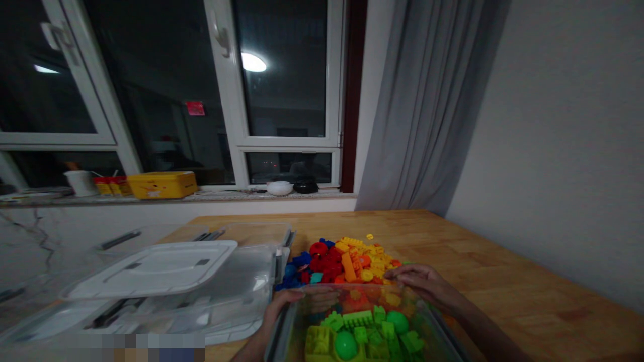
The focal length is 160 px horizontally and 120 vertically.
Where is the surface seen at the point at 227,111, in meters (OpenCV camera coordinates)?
(-0.507, -0.478, 0.825)

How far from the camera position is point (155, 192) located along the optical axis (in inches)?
29.93

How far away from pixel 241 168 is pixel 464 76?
120.7 cm

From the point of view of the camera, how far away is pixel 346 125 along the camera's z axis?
0.809m

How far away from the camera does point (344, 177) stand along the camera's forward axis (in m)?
0.897

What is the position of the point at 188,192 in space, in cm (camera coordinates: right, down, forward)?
(-71.4, 7.2, 83.0)

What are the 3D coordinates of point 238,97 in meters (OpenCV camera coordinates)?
(-0.438, -0.558, 0.802)

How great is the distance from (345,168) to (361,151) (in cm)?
14.8

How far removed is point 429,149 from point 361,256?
0.733 metres

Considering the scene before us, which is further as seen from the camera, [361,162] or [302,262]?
[361,162]

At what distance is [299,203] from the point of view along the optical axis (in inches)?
34.74

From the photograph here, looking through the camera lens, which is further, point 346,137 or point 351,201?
point 351,201

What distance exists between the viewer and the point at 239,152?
0.882 metres

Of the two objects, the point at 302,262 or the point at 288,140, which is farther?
the point at 288,140

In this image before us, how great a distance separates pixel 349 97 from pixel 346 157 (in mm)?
365

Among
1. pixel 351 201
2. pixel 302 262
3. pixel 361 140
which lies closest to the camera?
pixel 302 262

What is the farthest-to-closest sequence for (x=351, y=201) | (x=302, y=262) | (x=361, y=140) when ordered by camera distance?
1. (x=351, y=201)
2. (x=361, y=140)
3. (x=302, y=262)

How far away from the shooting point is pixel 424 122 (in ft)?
2.464

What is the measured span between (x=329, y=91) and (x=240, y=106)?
47.0cm

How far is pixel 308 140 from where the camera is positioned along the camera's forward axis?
898 mm

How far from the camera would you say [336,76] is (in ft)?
2.731

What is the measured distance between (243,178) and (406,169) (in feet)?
2.985

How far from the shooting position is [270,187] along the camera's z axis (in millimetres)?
876
